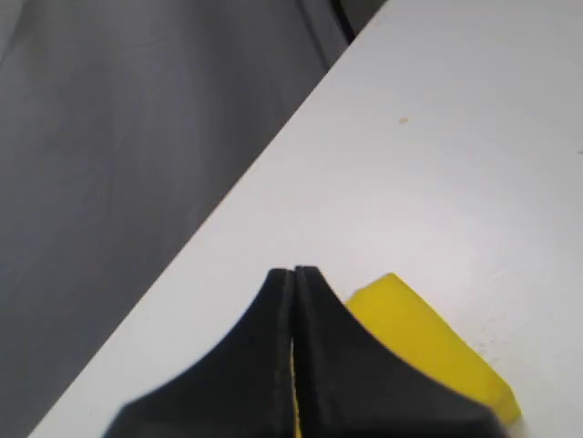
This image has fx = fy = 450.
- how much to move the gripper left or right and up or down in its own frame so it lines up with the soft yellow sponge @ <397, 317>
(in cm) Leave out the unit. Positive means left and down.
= (-6.2, 8.6)
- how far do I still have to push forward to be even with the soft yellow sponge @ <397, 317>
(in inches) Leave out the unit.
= 4.8
